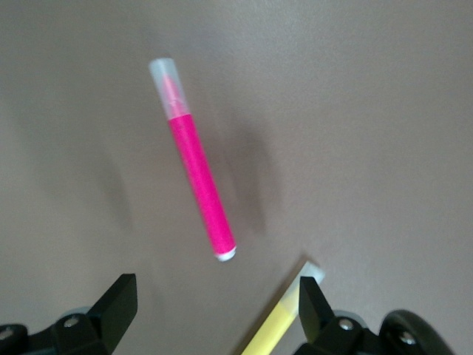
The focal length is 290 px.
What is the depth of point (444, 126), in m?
0.185
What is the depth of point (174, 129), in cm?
18.0
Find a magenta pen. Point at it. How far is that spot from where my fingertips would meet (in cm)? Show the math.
Where the fingertips would meet: pixel (219, 282), depth ~ 16.4 cm
Magenta pen: pixel (163, 69), depth ~ 17.9 cm
Ahead = object depth - fingertip depth = 17.9 - 16.4 = 1.5 cm
Right of the fingertips ~ -3.6 cm
Down from the fingertips ~ -12.8 cm
Distance = sqrt(ahead**2 + right**2 + down**2) = sqrt(1.5**2 + (-3.6)**2 + (-12.8)**2) = 13.4 cm
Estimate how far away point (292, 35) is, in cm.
17.7
